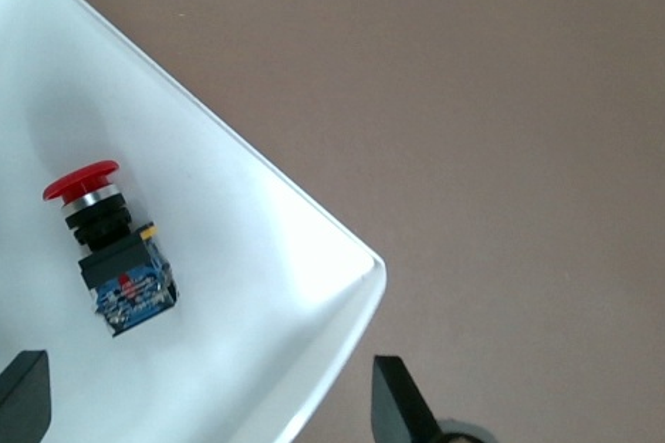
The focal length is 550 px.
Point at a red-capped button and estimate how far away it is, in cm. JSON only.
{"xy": [88, 179], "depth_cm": 26.9}
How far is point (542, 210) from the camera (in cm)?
42.5
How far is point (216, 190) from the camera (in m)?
0.294
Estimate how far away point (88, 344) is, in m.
0.288
